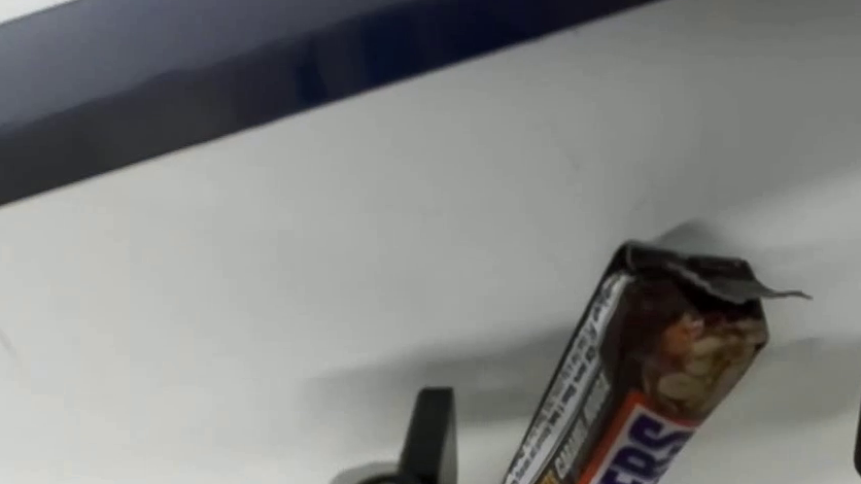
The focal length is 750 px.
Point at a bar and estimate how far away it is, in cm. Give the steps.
Position in the image: (621, 428)
Opposite edges: (568, 344), (687, 442)
Span in pixels = √((687 − 568)² + (442 − 344)²) = 154 px
Real span ≈ 3.2 cm
Distance from the camera = focal length × real span ÷ span in pixels = 750 × 3.2 ÷ 154 = 15.6 cm
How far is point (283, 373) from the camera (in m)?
0.150
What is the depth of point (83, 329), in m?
0.132
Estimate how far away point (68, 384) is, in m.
0.140
